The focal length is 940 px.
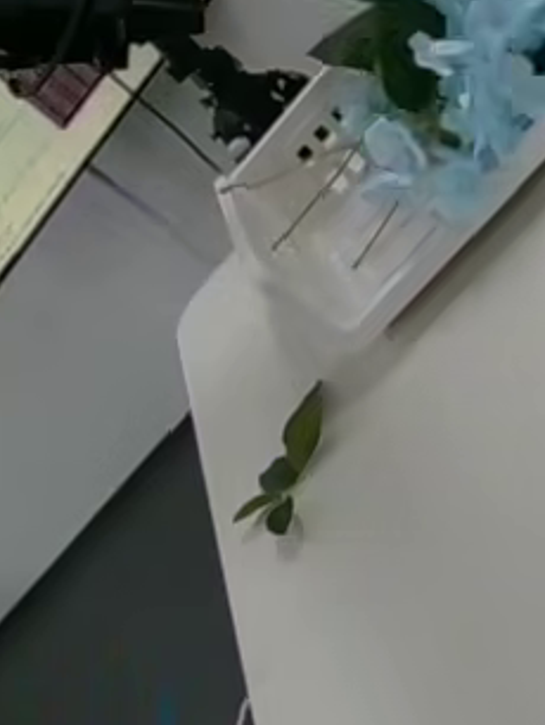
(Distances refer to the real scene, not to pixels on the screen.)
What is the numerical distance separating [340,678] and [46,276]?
2132mm

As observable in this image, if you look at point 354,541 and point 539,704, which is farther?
point 354,541

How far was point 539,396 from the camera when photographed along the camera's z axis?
0.56 meters

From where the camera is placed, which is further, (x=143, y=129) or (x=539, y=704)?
(x=143, y=129)

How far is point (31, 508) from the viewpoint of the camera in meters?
2.90

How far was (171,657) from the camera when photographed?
7.089ft

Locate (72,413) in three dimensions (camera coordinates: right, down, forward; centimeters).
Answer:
(-59.5, 15.1, 277.7)

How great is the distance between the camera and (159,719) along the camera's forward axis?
2.06 m

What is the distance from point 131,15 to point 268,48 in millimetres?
1857

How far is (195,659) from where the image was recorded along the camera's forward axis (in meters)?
2.09

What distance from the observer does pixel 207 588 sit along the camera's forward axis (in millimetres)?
2218

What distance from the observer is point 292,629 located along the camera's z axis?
621 millimetres

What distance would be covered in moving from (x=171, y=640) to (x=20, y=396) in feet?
2.95

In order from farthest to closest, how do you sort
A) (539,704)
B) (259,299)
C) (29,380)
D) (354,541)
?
(29,380) → (259,299) → (354,541) → (539,704)

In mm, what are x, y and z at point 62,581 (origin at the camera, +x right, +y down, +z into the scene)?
(-652, 682, 2911)

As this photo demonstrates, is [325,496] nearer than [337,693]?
No

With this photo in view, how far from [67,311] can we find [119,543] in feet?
2.29

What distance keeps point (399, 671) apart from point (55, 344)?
225.0cm

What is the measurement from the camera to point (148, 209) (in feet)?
8.27

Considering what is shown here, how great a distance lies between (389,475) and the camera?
0.63 meters

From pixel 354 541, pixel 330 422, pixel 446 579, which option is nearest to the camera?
pixel 446 579

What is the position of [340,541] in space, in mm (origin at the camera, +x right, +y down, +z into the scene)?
(46, 121, 635)

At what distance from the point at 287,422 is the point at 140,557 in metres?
1.92
